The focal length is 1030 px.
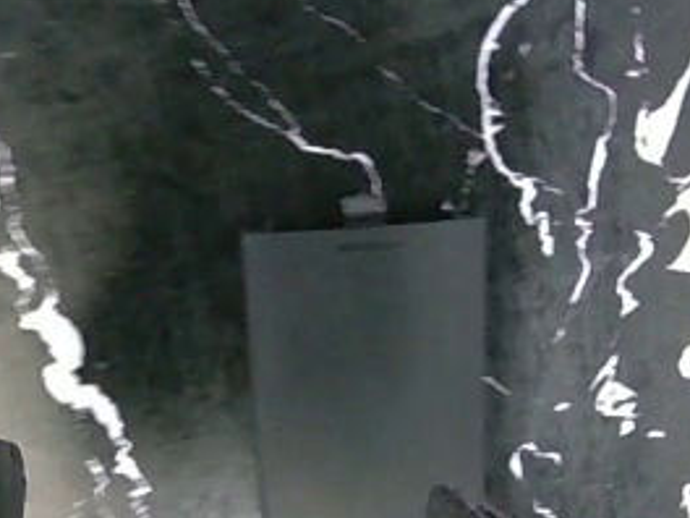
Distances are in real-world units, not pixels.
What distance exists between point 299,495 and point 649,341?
6.4 centimetres

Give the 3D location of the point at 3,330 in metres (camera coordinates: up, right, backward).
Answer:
(-0.012, -0.056, -0.163)

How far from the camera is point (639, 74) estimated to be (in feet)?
0.550

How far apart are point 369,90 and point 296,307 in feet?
0.117

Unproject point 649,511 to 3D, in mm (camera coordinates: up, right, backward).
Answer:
(-45, 53, -183)

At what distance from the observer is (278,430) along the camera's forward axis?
171mm

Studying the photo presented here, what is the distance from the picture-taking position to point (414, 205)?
16.7cm

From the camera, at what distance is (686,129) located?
17.0cm

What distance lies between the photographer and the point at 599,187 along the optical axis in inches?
6.71

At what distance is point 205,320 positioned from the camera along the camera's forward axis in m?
0.167

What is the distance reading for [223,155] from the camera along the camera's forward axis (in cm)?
16.2

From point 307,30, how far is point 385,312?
0.046 m

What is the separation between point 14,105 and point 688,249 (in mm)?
110

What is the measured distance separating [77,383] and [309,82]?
0.201ft

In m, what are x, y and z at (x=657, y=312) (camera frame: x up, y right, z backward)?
(-0.009, 0.051, -0.176)

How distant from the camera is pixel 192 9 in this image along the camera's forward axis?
6.20 inches

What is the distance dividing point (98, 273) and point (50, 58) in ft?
0.110

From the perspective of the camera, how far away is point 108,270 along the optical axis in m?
0.163
